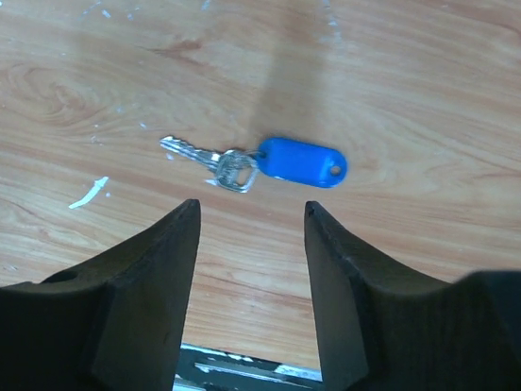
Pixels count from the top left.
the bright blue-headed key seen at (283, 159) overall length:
0.048 meters
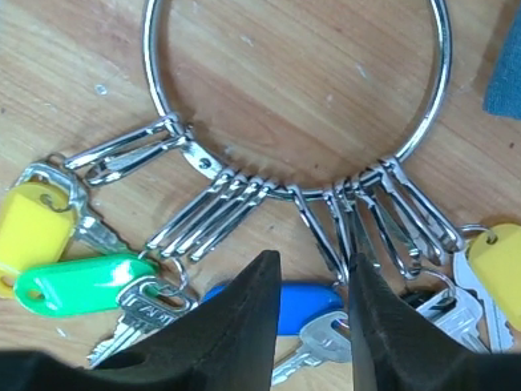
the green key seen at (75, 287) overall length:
0.042 meters
